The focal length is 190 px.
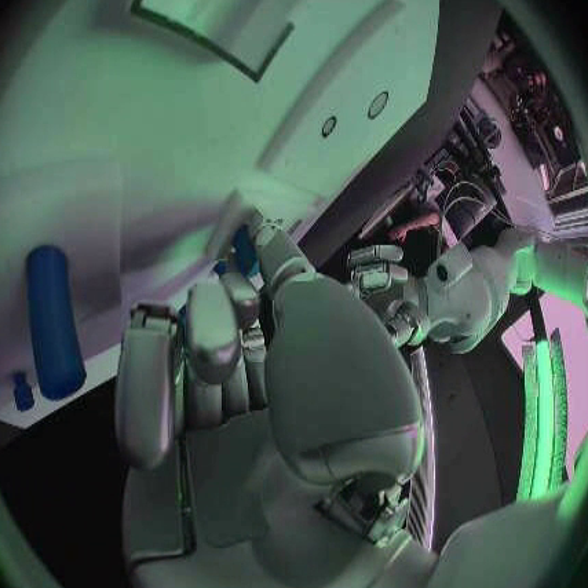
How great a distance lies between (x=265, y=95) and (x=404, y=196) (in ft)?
5.251

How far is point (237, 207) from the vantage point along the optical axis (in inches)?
4.09

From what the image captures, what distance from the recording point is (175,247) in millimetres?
96

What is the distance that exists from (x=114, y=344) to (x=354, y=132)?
0.792 feet

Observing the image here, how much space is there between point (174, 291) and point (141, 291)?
3.5 cm

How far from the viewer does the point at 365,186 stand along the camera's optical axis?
269mm

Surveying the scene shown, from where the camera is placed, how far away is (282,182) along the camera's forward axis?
0.124m

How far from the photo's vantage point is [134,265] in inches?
3.03

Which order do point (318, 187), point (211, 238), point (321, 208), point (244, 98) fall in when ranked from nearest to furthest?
point (244, 98) < point (211, 238) < point (318, 187) < point (321, 208)

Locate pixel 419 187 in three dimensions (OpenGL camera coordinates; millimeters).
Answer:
(924, 622, -1110)

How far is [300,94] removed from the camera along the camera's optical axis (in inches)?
2.81

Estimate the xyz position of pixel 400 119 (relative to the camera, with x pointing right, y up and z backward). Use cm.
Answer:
(11.4, 14.7, -14.6)

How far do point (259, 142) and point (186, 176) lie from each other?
0.129 ft

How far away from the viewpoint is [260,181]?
0.107 meters

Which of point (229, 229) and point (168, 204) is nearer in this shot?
point (168, 204)

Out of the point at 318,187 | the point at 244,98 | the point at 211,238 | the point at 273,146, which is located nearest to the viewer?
the point at 244,98

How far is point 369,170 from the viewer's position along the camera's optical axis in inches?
8.74

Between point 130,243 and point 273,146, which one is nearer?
point 130,243

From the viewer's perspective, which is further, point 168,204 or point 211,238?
point 211,238

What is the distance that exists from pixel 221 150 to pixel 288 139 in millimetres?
37

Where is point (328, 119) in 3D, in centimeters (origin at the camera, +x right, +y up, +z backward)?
(2.1, 8.2, -9.0)

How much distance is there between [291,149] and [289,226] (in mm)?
86

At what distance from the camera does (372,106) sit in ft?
0.331
